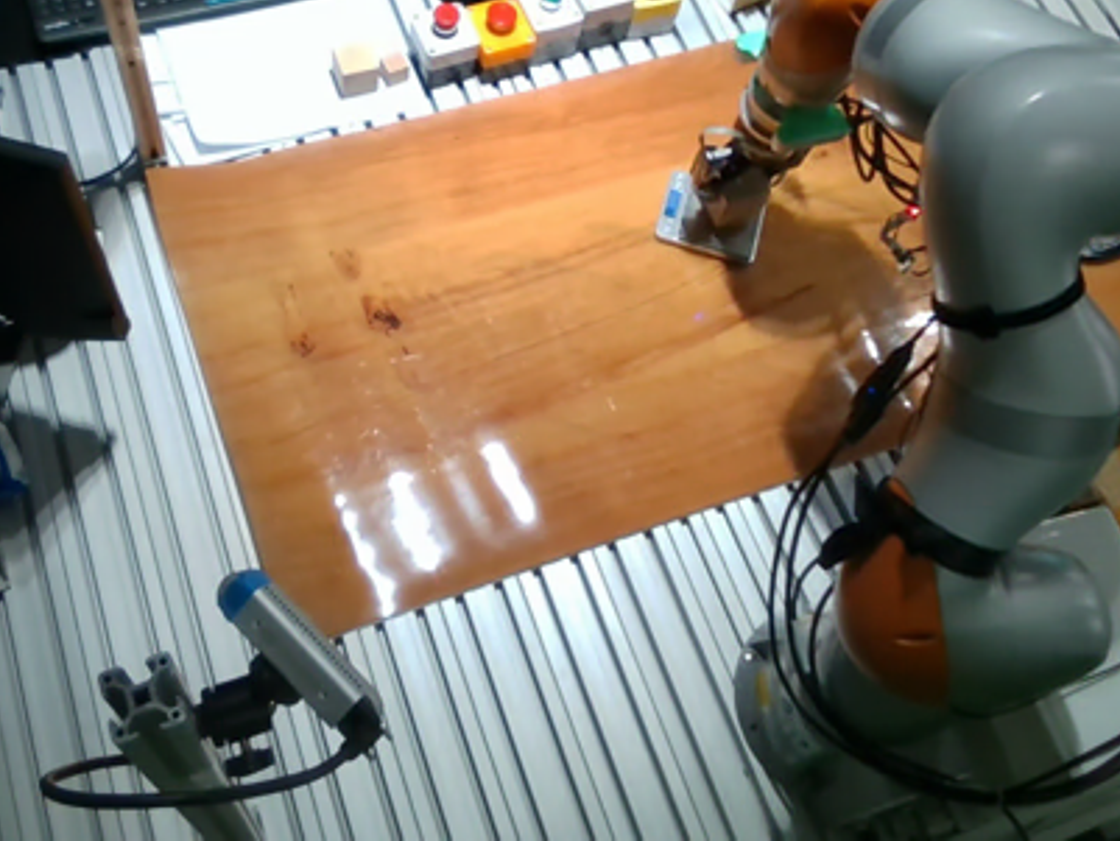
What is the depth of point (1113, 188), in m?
0.833
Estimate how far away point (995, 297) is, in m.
0.875
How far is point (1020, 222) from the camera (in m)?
0.843
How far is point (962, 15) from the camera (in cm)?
98.9
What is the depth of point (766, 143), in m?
1.405
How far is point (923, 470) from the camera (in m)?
0.961
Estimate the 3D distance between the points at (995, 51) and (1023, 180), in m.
0.182
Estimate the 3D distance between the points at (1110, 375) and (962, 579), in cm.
18.2
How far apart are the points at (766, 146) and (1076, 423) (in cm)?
58.9
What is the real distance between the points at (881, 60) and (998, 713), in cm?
52.4
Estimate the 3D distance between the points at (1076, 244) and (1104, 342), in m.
0.080
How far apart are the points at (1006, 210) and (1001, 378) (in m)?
0.130
